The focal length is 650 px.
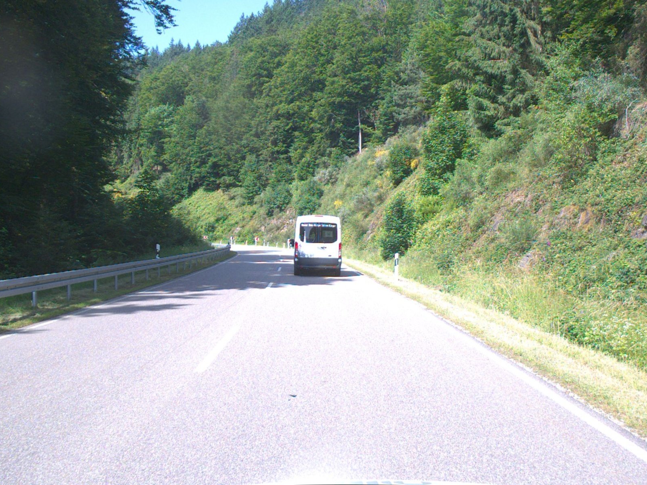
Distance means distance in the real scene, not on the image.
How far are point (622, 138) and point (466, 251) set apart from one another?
718cm

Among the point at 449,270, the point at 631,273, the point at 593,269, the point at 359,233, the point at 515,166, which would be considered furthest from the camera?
the point at 359,233

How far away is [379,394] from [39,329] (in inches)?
293

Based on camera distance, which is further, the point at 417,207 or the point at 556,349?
the point at 417,207

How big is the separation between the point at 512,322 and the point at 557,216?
11220 mm

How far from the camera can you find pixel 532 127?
114 ft

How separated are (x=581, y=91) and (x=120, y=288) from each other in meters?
18.6

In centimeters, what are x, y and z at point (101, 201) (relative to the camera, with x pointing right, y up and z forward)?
(-2029, 357, 6038)

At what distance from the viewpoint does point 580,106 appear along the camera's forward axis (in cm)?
2550

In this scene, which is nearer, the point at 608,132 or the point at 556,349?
the point at 556,349

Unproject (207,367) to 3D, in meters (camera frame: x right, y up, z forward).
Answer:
(-1.40, -1.44, 7.97)

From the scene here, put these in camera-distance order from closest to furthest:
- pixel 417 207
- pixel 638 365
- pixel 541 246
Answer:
pixel 638 365 < pixel 541 246 < pixel 417 207

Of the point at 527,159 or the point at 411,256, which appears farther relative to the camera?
the point at 411,256

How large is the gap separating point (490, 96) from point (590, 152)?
712 inches

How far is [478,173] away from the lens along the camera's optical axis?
3755 centimetres

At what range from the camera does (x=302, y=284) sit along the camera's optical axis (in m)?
22.4

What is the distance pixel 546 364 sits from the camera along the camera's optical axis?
8.18 meters

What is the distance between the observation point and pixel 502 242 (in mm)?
24325

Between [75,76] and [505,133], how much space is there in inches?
964

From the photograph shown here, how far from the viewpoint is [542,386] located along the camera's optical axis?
22.9 feet

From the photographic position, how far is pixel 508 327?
1151 cm

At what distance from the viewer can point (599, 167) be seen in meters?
22.8

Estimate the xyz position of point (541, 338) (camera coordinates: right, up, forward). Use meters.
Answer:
(3.42, -1.44, 10.14)
